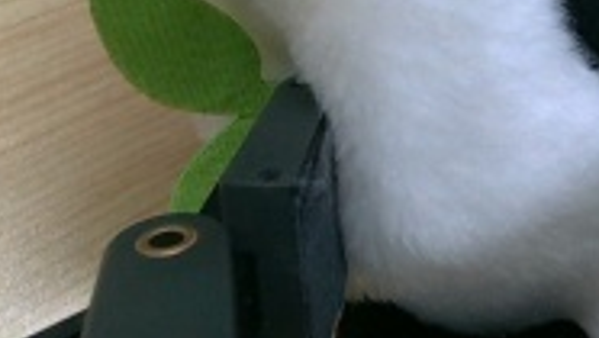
| the spot at 4,326 depth (from camera) | 0.141 meters |
| the spot at 178,75 depth (from camera) | 0.110 meters |
| the spot at 365,40 depth (from camera) | 0.075 meters |
| the spot at 500,85 depth (from camera) | 0.070 meters |
| the spot at 320,24 depth (from camera) | 0.080 meters |
